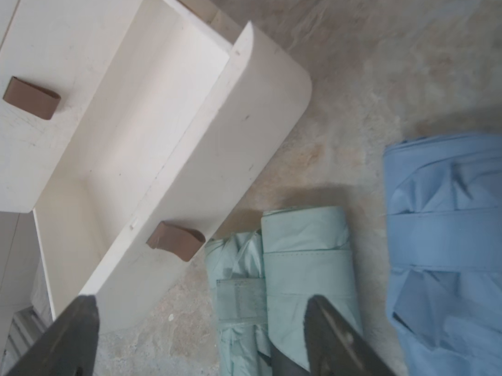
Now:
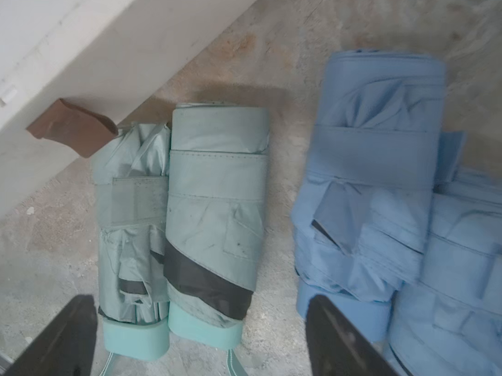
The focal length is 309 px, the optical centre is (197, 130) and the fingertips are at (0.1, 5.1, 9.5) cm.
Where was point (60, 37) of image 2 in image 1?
[156, 185]
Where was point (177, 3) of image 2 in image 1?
[223, 147]
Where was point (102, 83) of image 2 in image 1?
[189, 207]
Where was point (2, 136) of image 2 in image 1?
[132, 249]
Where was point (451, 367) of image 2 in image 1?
out of view
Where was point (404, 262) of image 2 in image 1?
out of view
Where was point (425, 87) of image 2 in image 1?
[482, 162]
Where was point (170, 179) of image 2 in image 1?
[266, 280]
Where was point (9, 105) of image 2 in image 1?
[135, 228]
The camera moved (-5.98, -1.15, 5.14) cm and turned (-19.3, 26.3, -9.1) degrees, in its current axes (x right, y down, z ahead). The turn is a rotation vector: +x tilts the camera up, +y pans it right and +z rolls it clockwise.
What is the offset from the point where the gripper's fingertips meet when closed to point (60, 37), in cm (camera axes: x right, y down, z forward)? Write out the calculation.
In image 1: (156, 185)
Lens distortion: small
Corrected for the turn = (156, 185) rotated by (19.3, -26.3, 9.1) degrees = (-13, 57)
Shift in x = -13 - 60 = -73 px
Pixels from centre = -13 - 197 = -210 px
Depth = (focal length * move right - pixels from centre * move ahead) / shift = (309 * (-5.98) - (-210) * 5.14) / (-73) = (-1847.82 - (-1079.4)) / (-73) = -768.42 / (-73) = 10.5 cm
Right of the camera ~ -4.7 cm
Down from the camera ~ -3.0 cm
Offset = (right, down, depth) - fingertips = (-4.7, -3.0, 10.5) - (0.1, 5.1, 9.5) = (-4.8, -8.1, 1.0) cm
Would closing now pinch that exact spot? no
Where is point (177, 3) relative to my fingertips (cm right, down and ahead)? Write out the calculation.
In image 1: (223, 147)
Lens distortion: small
Corrected for the turn = (223, 147) rotated by (19.3, -26.3, 9.1) degrees = (78, 28)
Shift in x = 78 - 177 = -99 px
Pixels from centre = 78 - 197 = -119 px
Depth = (focal length * move right - pixels from centre * move ahead) / shift = (309 * (-5.98) - (-119) * 5.14) / (-99) = (-1847.82 - (-611.66)) / (-99) = -1236.16 / (-99) = 12.5 cm
Right of the camera ~ -0.8 cm
Down from the camera ~ -4.8 cm
Offset = (right, down, depth) - fingertips = (-0.8, -4.8, 12.5) - (0.1, 5.1, 9.5) = (-0.9, -9.9, 3.0) cm
Would closing now pinch that exact spot? no
